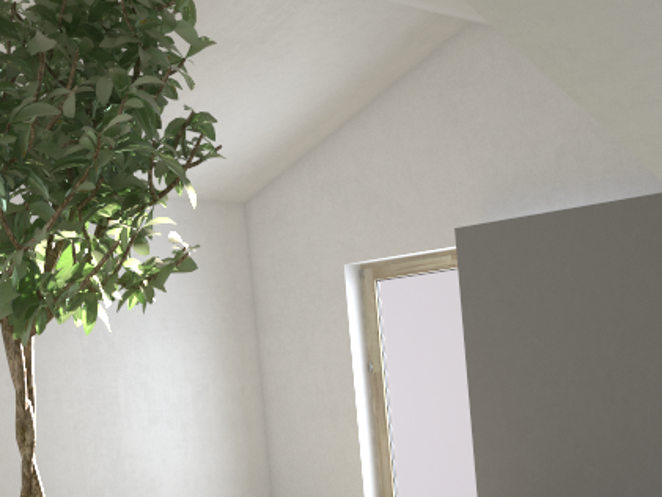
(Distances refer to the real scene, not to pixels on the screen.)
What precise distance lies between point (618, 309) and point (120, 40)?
7127 millimetres

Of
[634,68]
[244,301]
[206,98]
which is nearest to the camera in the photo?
[634,68]

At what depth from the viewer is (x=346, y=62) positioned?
999 cm

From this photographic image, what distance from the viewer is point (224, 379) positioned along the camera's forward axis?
36.4ft

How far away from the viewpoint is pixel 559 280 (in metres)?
9.26

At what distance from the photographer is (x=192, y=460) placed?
10.7 m

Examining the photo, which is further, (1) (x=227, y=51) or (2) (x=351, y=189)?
(2) (x=351, y=189)

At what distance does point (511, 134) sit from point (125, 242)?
7.83 metres

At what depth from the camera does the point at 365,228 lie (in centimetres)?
1074

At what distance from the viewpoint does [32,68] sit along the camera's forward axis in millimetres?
2224

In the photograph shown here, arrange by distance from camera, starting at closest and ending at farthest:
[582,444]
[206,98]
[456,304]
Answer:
[582,444] < [206,98] < [456,304]

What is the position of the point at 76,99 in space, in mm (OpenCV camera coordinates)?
(-382, -218, 2165)

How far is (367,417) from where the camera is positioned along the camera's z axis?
427 inches

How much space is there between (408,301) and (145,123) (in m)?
8.77

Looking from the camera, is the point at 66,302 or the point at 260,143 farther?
the point at 260,143

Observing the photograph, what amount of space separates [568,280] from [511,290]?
0.45 m

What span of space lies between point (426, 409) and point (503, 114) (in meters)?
2.29

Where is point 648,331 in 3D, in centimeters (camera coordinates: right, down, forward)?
(201, 52, 882)

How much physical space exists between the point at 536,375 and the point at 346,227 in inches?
87.3

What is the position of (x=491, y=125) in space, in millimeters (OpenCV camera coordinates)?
(1130, -852, 10018)

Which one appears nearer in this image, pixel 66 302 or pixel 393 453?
pixel 66 302

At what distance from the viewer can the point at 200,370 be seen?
10.9 meters

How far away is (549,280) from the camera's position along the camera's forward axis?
30.5 ft
